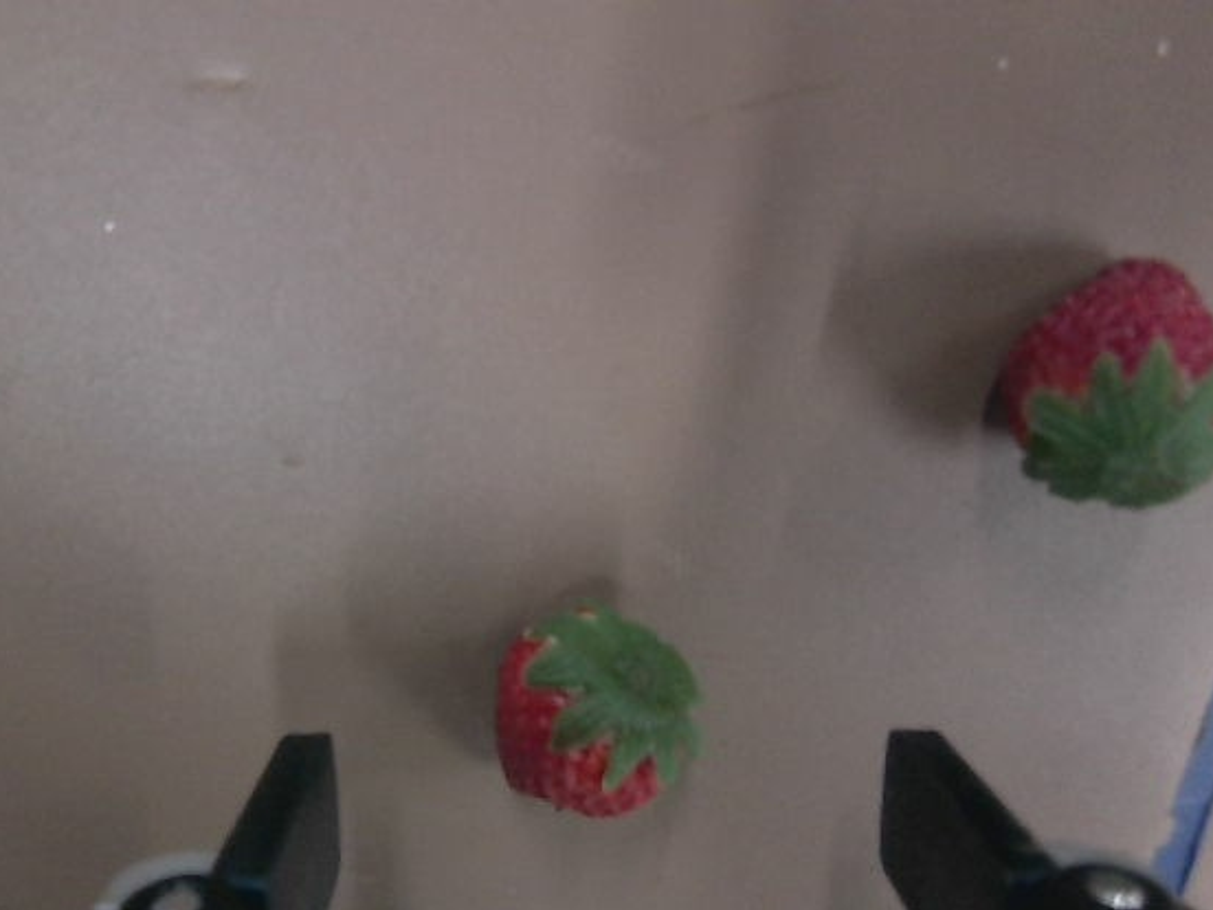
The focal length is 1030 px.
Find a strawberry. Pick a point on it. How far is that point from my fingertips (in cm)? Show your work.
Where the fingertips would meet: at (607, 773), depth ≈ 15.9 cm
Strawberry: at (596, 735), depth ≈ 15.1 cm
Ahead = object depth - fingertip depth = 15.1 - 15.9 = -0.8 cm
Right of the fingertips ≈ -0.2 cm
Down from the fingertips ≈ -0.8 cm
Distance = √(ahead² + right² + down²) = √((-0.8)² + (-0.2)² + (-0.8)²) = 1.1 cm
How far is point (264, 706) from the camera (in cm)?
17.1
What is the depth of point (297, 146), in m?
0.149
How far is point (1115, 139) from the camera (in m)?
0.160
